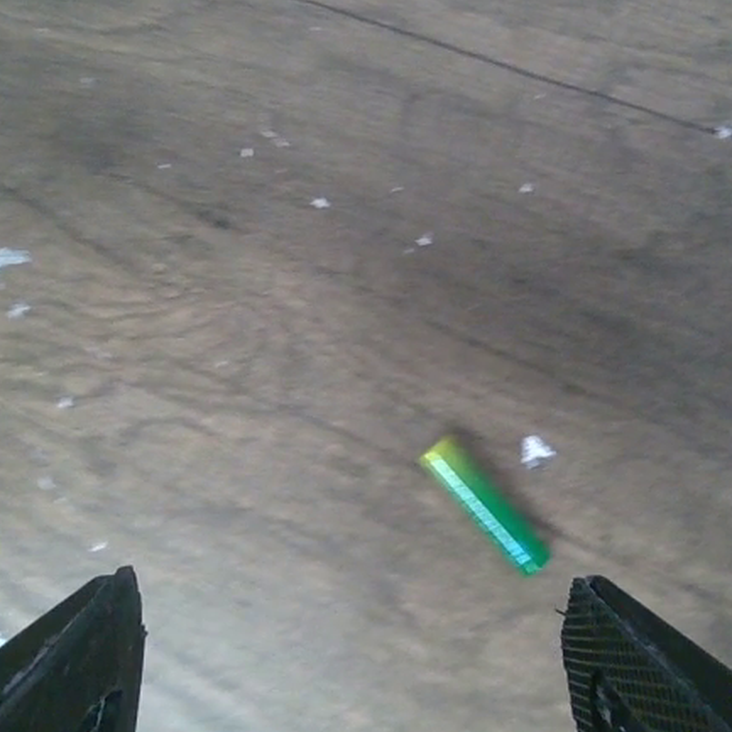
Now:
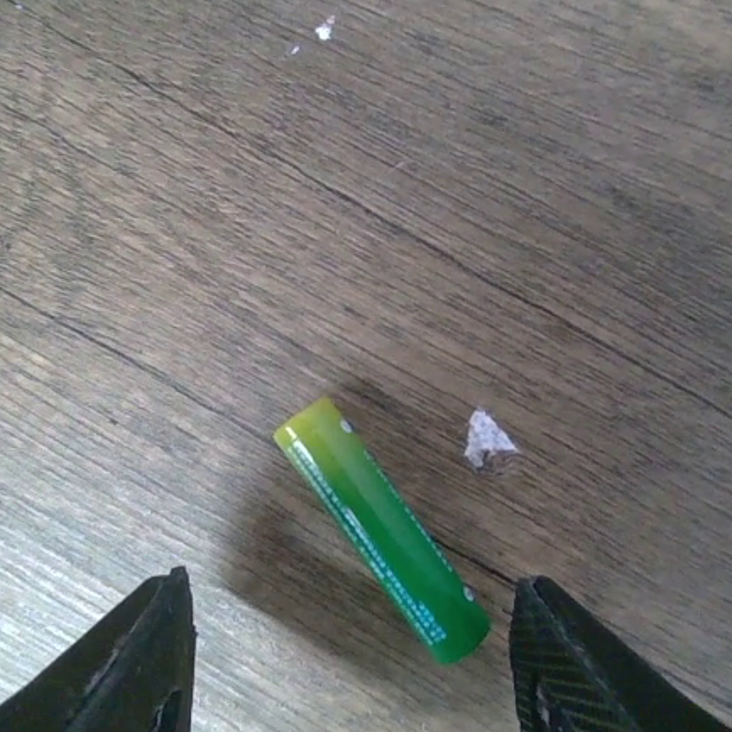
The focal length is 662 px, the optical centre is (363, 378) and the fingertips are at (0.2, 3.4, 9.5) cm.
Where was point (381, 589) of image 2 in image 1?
[485, 544]
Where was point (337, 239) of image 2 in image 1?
[441, 349]
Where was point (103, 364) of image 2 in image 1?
[310, 429]
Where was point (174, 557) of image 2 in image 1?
[362, 540]
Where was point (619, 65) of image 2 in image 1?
[582, 249]
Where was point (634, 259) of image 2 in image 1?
[602, 348]
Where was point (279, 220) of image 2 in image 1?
[408, 341]
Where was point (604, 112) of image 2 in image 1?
[577, 273]
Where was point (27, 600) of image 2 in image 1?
[268, 579]
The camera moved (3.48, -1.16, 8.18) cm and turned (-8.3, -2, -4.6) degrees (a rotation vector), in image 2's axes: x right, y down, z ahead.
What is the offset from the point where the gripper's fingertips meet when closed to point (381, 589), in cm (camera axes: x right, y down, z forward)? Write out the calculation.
In image 1: (485, 544)
Lens distortion: small
Without the rotation = (485, 544) rotated by (8.3, 2, 4.6) degrees = (496, 456)
Shift in y = 456 - 589 = -133 px
Pixels from centre = 456 - 378 = 78 px
Depth = (focal length · move down - pixels from centre · move ahead) / shift = (662 · (-1.16) - 78 · 8.18) / (-133) = (-767.92 - 638.04) / (-133) = -1405.96 / (-133) = 10.6 cm
Right of the camera = (x - centre x) · depth / focal length = (381 - 363) · 10.6 / 662 = 0.3 cm
Down from the camera = (y - centre y) · depth / focal length = (589 - 378) · 10.6 / 662 = 3.4 cm
Offset = (right, down, depth) - fingertips = (0.3, 3.4, 10.6) - (0.2, 3.4, 9.5) = (0.1, 0.0, 1.1) cm
Is that point where the fingertips would close? maybe
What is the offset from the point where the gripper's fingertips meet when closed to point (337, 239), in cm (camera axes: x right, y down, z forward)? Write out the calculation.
In image 1: (441, 349)
Lens distortion: small
Without the rotation = (441, 349) rotated by (8.3, 2, 4.6) degrees = (472, 259)
Shift in x = 472 - 337 = 135 px
Pixels from centre = 472 - 363 = 109 px
Depth = (focal length · move right - pixels from centre · move ahead) / shift = (662 · 3.48 - 109 · 8.18) / 135 = (2303.76 - 891.62) / 135 = 1412.14 / 135 = 10.5 cm
Right of the camera = (x - centre x) · depth / focal length = (337 - 363) · 10.5 / 662 = -0.4 cm
Down from the camera = (y - centre y) · depth / focal length = (239 - 378) · 10.5 / 662 = -2.2 cm
Offset = (right, down, depth) - fingertips = (-0.4, -2.2, 10.5) - (0.2, 3.4, 9.5) = (-0.6, -5.6, 1.0) cm
Is that point where the fingertips would close? no
